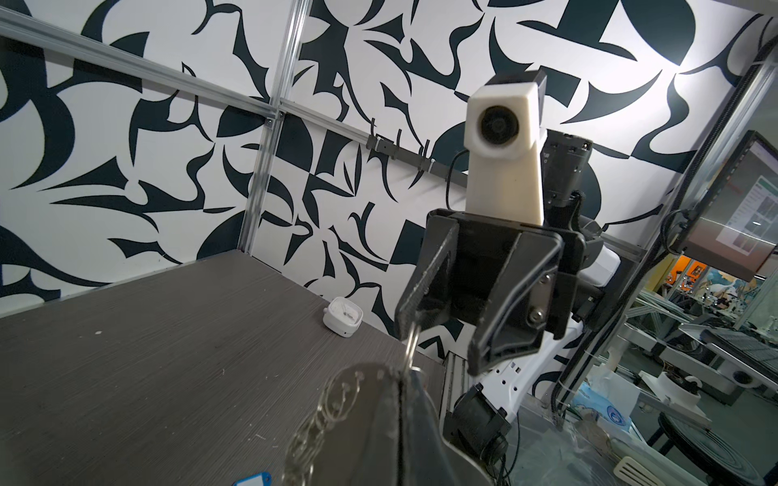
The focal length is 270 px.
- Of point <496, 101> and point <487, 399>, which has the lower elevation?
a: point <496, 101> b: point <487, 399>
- b
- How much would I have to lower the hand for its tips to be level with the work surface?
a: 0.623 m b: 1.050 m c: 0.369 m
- c
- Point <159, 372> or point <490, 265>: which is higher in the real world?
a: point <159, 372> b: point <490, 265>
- b
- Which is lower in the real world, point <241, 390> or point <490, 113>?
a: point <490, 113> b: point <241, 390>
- b
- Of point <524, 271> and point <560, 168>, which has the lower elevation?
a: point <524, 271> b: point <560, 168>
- a
